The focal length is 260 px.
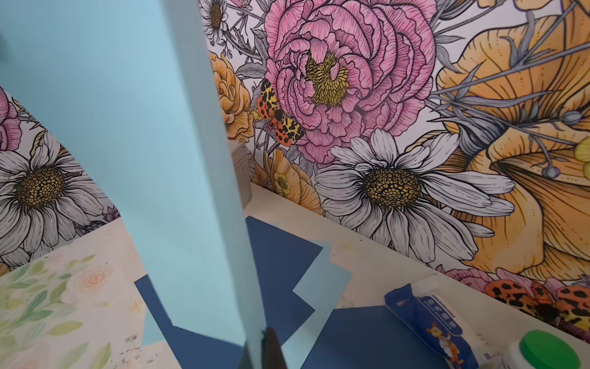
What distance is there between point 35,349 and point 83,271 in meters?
0.158

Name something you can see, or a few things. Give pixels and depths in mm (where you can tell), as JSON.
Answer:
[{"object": "green lid", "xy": [551, 354], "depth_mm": 299}, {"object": "sheet", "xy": [120, 108]}, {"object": "crinkled blue-and-white packet", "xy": [430, 330], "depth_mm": 392}]

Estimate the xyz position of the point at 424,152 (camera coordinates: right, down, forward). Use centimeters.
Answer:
(20.9, -4.8, 46.5)

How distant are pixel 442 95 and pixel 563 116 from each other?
0.127 meters

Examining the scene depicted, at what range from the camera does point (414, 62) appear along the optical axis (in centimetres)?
42.3

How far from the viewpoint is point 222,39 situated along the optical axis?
0.646 meters

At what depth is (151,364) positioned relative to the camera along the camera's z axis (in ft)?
1.186

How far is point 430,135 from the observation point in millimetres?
448

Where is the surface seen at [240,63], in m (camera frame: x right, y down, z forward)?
(-0.139, -0.279, 0.639)

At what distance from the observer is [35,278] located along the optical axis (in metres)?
0.484

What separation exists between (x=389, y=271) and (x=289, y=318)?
214mm

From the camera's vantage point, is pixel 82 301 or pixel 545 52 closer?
pixel 545 52

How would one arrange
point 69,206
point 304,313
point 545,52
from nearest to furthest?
point 545,52 → point 304,313 → point 69,206

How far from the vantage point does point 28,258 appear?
0.558 m

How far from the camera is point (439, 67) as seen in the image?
406 mm

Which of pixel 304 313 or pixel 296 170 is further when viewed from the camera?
pixel 296 170

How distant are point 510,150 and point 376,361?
0.327 meters

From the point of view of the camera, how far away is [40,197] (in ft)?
1.817
